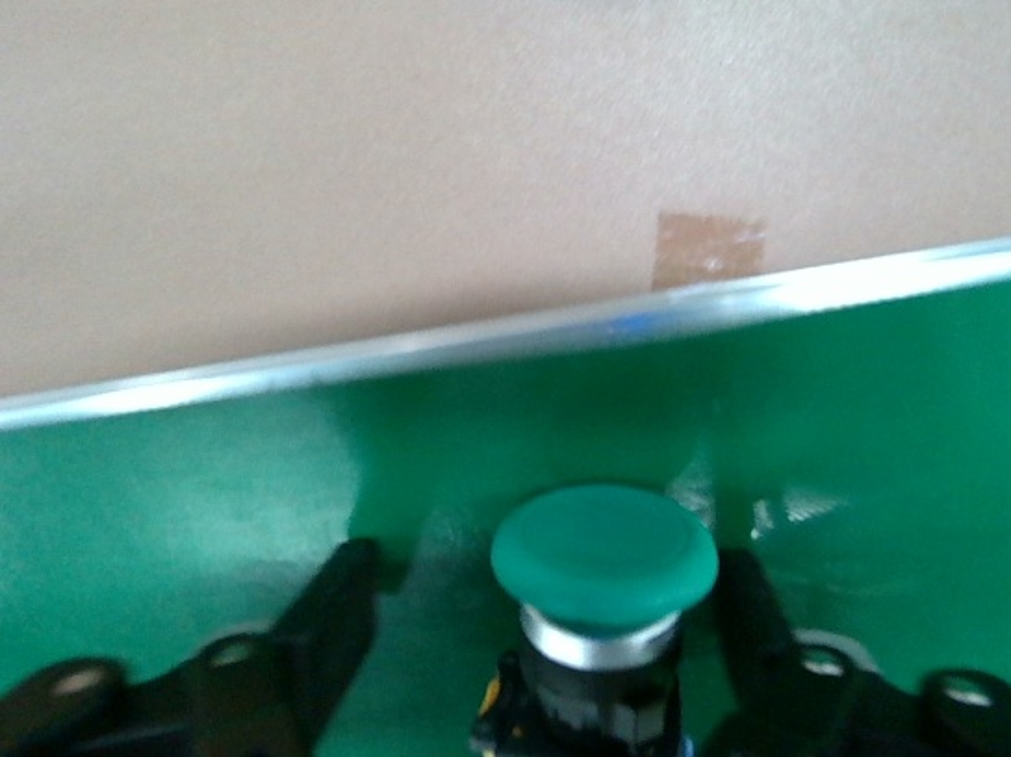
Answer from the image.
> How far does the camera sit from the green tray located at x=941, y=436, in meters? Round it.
0.13 meters
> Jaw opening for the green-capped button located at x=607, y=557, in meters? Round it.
0.04 meters
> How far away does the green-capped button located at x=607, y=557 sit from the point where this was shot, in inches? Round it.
5 inches
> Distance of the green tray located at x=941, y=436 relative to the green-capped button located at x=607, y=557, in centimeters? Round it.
7 centimeters
